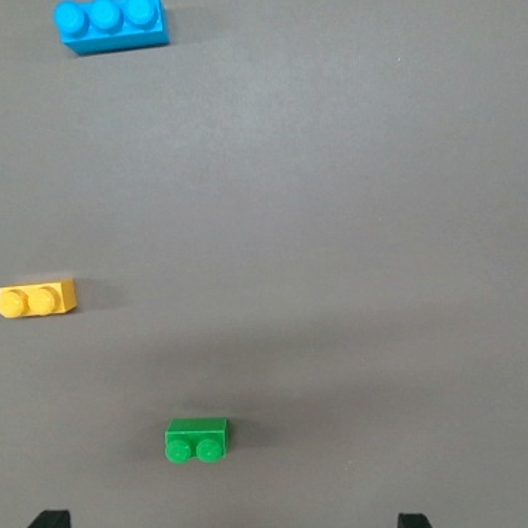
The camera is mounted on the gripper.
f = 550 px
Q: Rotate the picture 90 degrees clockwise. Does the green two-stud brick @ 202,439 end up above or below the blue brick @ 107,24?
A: below
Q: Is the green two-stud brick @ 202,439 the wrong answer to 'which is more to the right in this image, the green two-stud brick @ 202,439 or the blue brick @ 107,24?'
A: no
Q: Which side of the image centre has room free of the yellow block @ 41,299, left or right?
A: right
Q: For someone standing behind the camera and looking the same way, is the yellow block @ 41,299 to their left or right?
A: left
